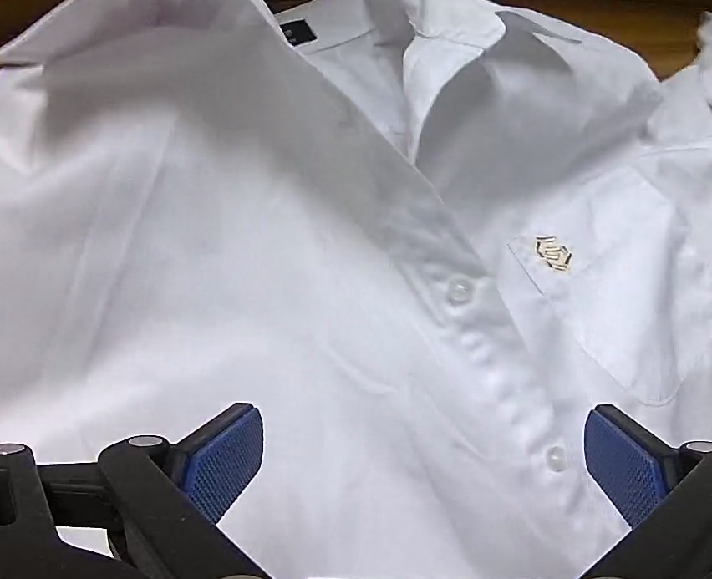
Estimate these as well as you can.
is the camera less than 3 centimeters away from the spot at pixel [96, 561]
no

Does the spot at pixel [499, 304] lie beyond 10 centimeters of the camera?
yes

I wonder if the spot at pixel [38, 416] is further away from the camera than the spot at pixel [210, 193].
no

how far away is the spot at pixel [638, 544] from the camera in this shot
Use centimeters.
~7.3 centimeters

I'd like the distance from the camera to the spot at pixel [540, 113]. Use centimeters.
~35.3 centimeters

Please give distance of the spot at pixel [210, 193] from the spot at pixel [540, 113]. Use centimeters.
~20.1 centimeters

